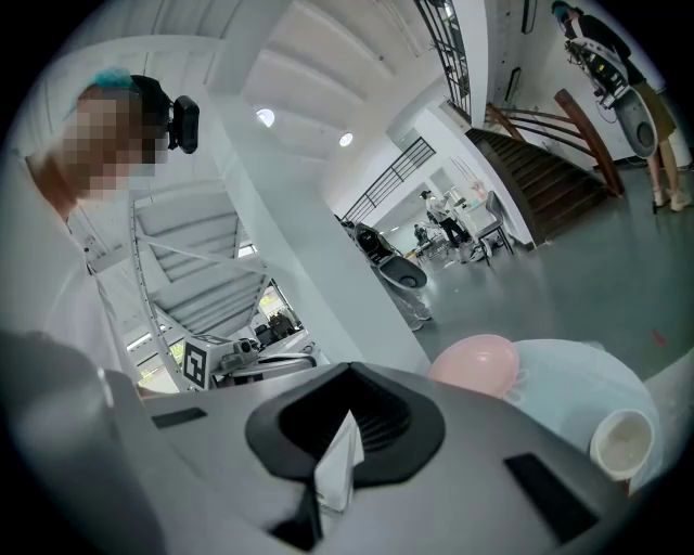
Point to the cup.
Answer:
[621, 442]

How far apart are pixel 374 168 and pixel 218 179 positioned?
20.054 feet

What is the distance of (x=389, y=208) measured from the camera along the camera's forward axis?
5.54 metres

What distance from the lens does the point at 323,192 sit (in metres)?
6.03

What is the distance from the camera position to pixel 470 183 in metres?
1.91

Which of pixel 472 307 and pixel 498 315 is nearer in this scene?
pixel 498 315

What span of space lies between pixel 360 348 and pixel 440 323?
148.8 cm

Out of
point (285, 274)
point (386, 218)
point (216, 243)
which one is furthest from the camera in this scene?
point (386, 218)

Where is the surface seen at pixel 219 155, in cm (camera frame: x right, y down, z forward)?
(-60.4, -57.8, 53.8)

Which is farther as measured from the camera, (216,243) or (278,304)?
(278,304)

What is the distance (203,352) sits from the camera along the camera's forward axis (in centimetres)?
16.3

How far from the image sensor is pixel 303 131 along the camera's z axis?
3833 millimetres

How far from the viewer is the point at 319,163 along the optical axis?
16.934ft

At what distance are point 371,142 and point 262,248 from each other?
22.176ft

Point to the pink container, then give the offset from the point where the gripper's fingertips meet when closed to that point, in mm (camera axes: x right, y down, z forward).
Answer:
(475, 365), offset (360, 190, 252)

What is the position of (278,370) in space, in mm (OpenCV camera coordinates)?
(-94, 121, 192)

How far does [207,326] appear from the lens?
1033 millimetres

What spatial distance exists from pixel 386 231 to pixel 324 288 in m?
6.26

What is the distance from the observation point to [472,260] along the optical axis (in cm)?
228.7
